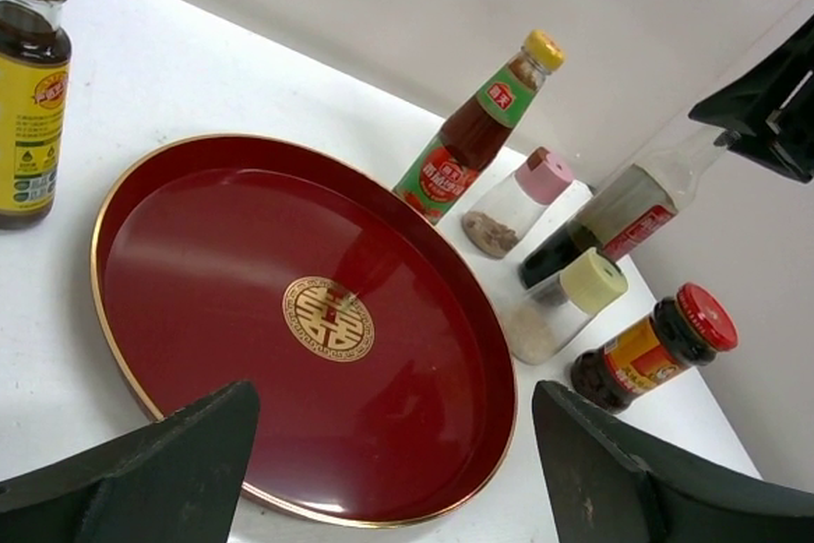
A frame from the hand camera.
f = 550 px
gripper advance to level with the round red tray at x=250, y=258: 18.9 centimetres.
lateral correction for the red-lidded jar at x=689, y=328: Right.
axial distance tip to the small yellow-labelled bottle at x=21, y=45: 14.7 centimetres.
